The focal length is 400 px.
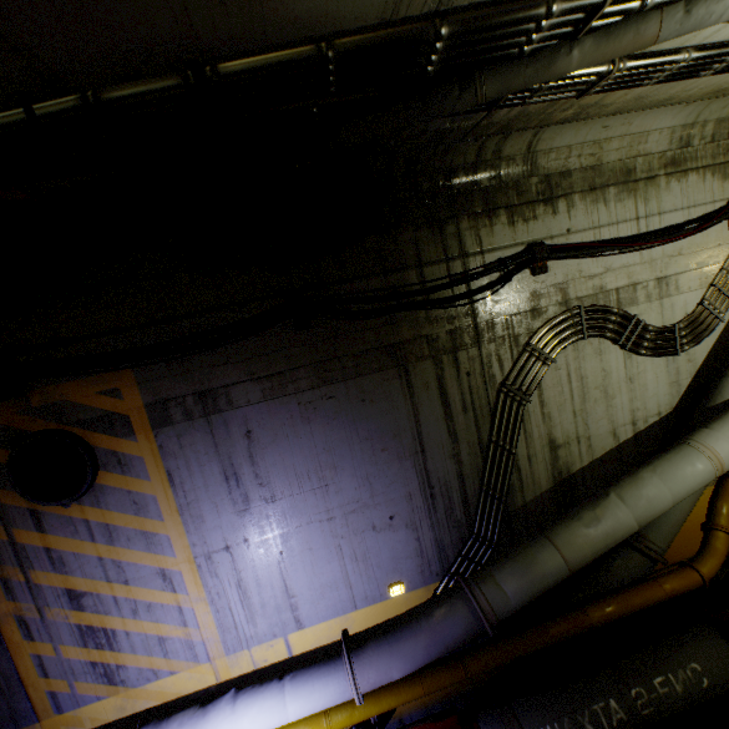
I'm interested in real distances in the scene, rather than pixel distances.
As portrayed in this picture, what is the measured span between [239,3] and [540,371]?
4667 millimetres

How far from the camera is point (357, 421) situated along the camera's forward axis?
4.81 metres

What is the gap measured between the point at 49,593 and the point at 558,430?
6346 mm

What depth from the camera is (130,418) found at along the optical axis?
434 centimetres

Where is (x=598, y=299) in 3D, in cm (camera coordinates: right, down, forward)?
(307, -85, 518)

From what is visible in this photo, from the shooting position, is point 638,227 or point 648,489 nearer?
point 648,489

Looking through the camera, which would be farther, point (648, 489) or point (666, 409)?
point (666, 409)

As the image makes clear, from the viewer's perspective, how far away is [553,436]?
209 inches

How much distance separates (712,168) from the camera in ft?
17.2

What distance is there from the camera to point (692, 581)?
15.3ft

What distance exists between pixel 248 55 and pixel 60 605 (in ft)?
18.4

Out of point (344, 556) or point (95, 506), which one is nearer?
point (95, 506)

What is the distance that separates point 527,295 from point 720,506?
12.0 feet

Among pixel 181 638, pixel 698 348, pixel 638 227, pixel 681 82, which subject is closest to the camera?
pixel 681 82

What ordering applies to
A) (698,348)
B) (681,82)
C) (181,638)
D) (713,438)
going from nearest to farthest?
(681,82) < (713,438) < (181,638) < (698,348)

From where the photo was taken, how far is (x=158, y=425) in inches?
173

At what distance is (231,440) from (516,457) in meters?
3.62

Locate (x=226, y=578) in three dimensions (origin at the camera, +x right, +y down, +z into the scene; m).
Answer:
(-1.64, 2.54, 4.76)

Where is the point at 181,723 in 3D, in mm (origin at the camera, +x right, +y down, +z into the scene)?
(-1683, 3301, 3702)

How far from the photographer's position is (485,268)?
4849 mm

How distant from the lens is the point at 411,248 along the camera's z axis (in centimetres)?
466

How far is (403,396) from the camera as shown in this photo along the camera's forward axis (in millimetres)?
4869

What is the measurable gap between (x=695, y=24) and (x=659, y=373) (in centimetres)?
442
